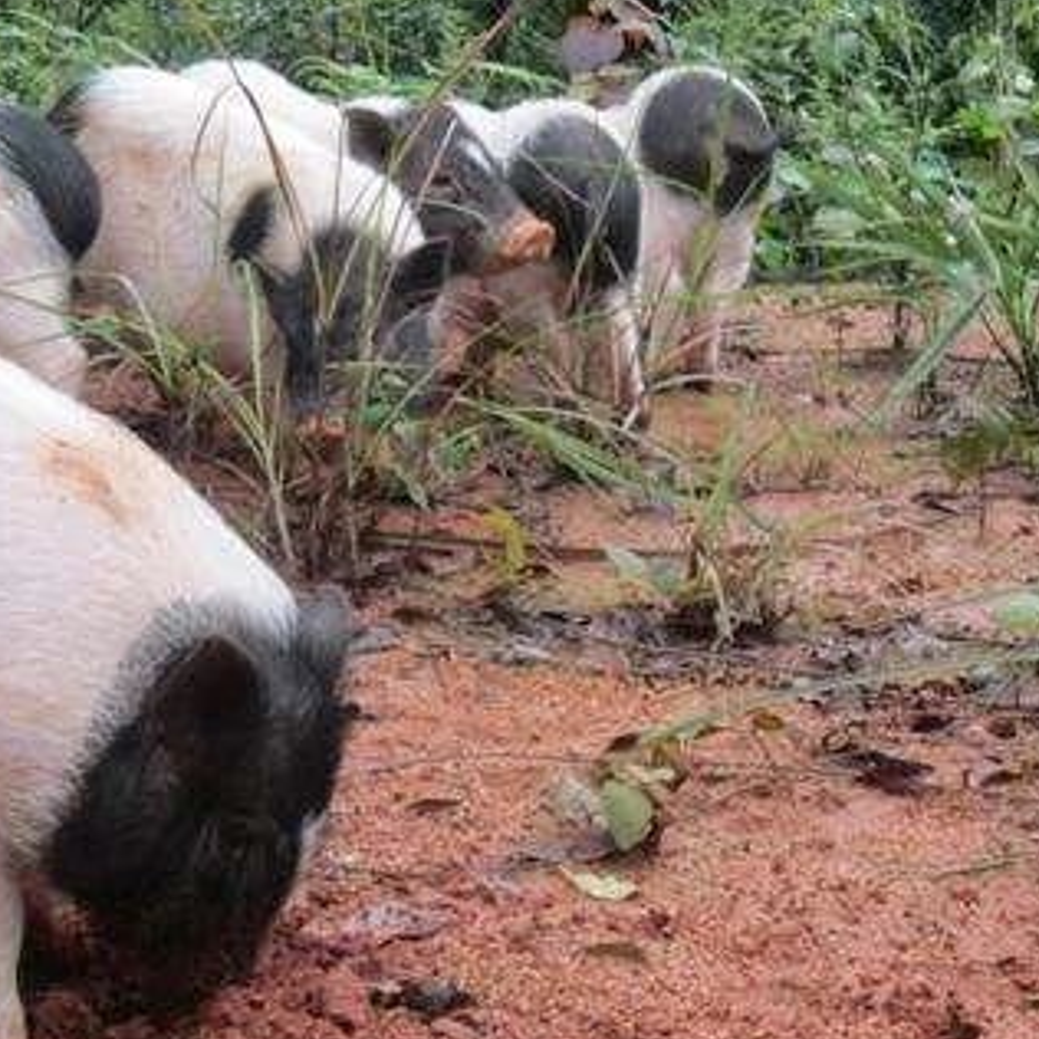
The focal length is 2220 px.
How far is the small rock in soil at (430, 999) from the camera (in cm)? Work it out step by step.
Edge pixels: (370, 998), (476, 998)
True size ≈ 13.9 cm
Size in the image = 476 - 370 = 106 px
Distance = focal length × true size / size in the image = 2220 × 13.9 / 106 = 291.1 cm
